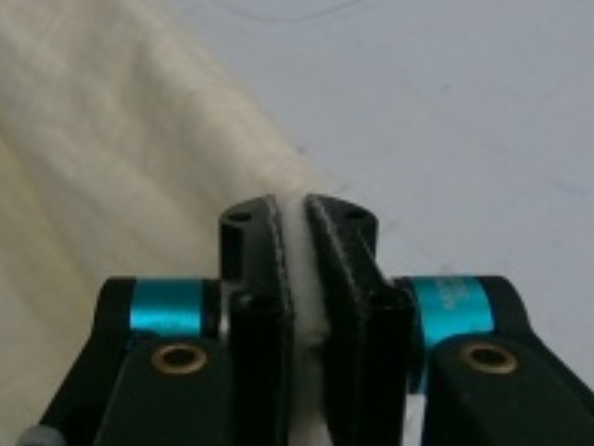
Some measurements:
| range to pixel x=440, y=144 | 9.1 in |
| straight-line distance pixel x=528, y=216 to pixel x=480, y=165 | 0.9 in |
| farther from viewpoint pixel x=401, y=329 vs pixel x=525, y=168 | pixel x=525, y=168 |
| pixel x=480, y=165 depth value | 8.9 in |
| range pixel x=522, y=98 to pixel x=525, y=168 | 1.6 in |
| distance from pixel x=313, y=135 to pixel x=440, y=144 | 1.8 in |
